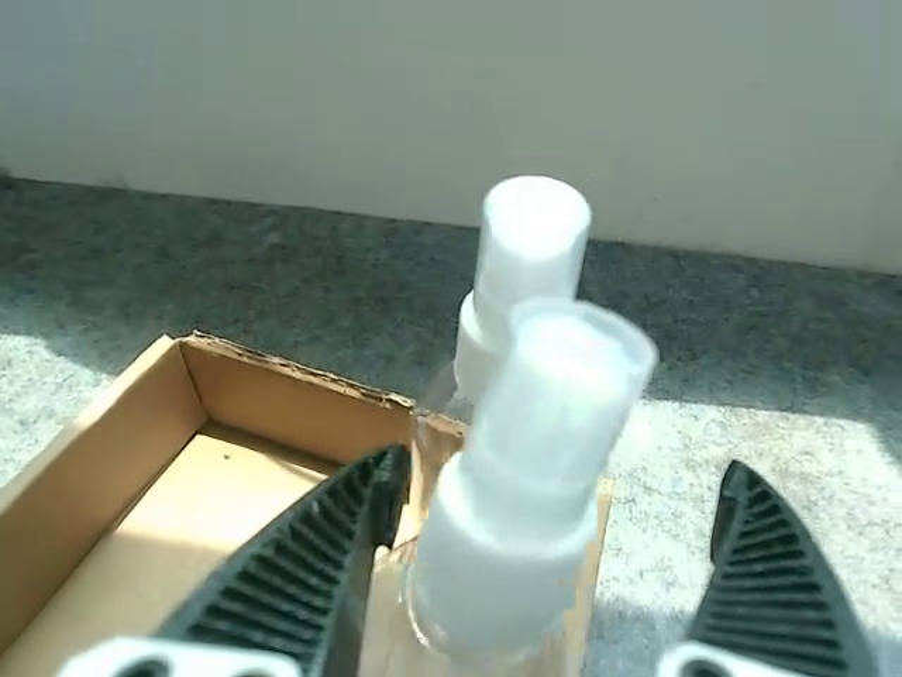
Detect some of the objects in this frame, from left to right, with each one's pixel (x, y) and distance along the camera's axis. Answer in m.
brown cardboard box: [200, 442], 0.229 m
clear bottle white cap: [534, 230], 0.099 m

